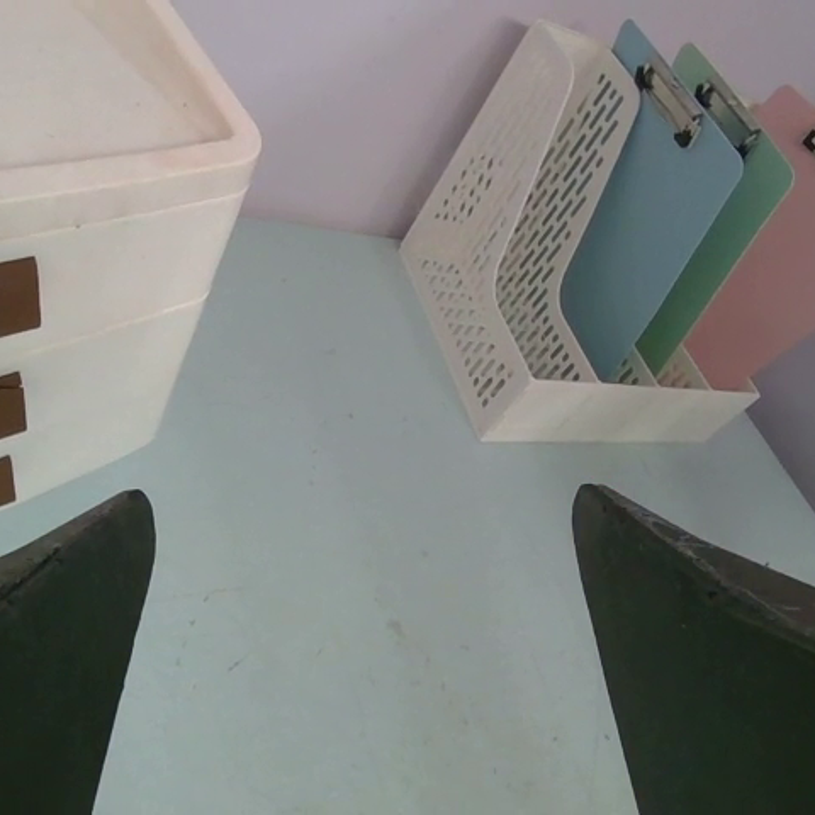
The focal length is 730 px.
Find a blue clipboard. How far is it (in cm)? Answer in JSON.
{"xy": [676, 177], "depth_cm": 58.3}
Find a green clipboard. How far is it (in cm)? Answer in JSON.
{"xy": [766, 182], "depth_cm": 57.2}
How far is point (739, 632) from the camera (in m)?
0.082
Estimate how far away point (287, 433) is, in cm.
58.7
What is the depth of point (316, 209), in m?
0.754
